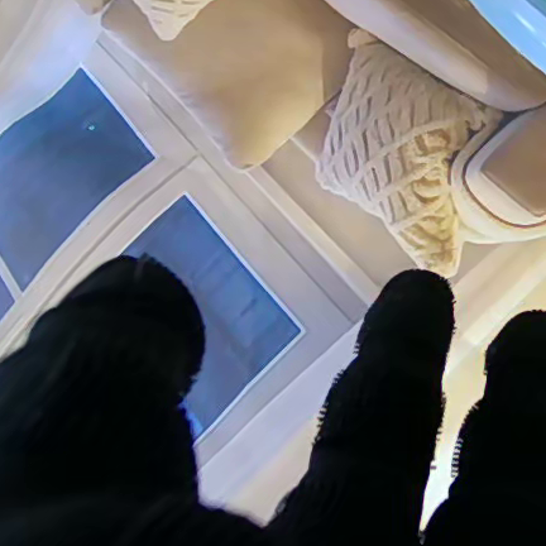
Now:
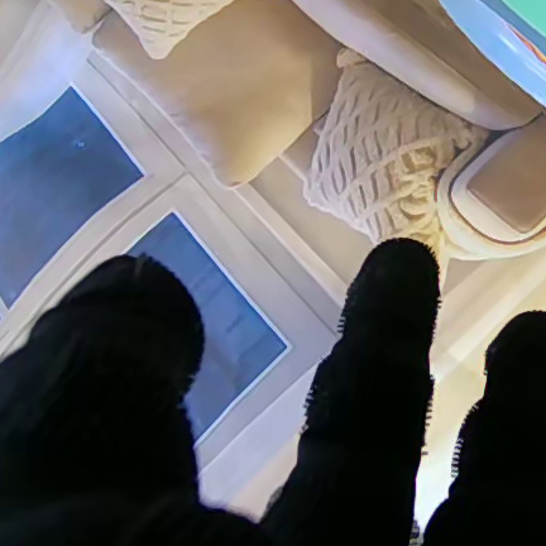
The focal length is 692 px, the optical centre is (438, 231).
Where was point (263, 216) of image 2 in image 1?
[275, 199]
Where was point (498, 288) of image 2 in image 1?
[513, 272]
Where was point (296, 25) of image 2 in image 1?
[306, 5]
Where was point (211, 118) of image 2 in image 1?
[222, 99]
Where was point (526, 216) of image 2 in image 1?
[541, 199]
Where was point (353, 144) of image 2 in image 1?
[365, 126]
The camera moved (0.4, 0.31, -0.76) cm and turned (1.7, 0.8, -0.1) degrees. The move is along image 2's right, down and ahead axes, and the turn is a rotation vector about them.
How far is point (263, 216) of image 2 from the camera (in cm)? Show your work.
Same point in image 1: (275, 199)
Lens distortion: small
With the camera's turn undone = (275, 199) rotated by (-1.7, -0.8, 0.1) degrees = (265, 219)
Parallax in y = 219 − 216 = 3 px, too small to triangulate
Depth ≈ 71.1 cm
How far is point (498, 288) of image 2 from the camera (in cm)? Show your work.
Same point in image 1: (513, 272)
Lens distortion: small
With the camera's turn undone = (513, 272) rotated by (-1.7, -0.8, 0.1) degrees = (503, 293)
Parallax in x = 503 − 498 = 5 px, too small to triangulate
Depth ≈ 65.3 cm
